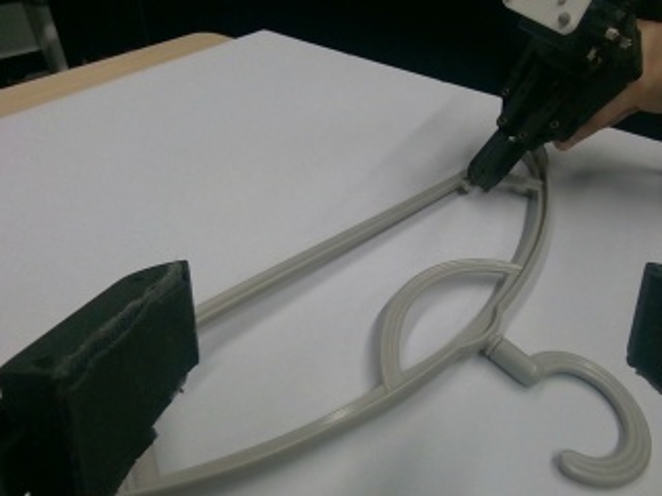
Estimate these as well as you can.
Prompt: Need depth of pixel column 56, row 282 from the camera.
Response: Its depth is about 24.7 cm.

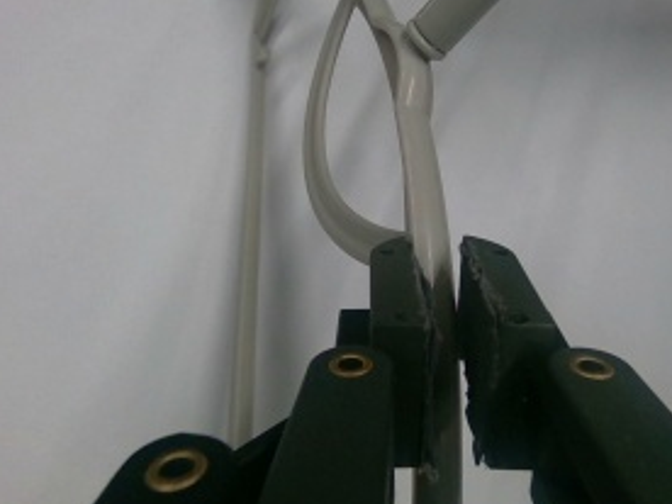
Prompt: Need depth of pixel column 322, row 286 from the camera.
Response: Its depth is about 22.0 cm.

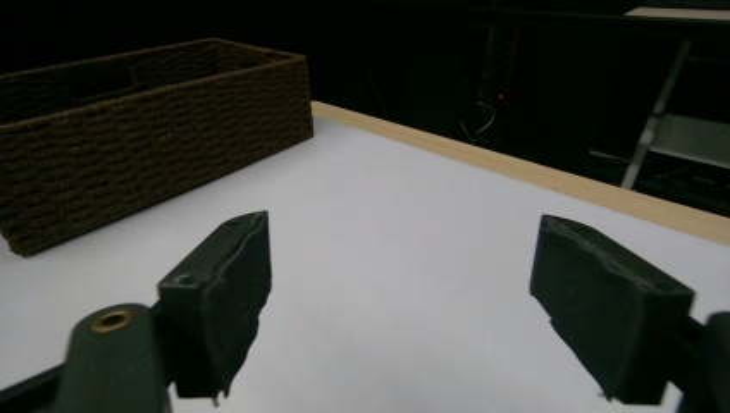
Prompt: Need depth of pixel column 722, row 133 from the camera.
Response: Its depth is about 131.5 cm.

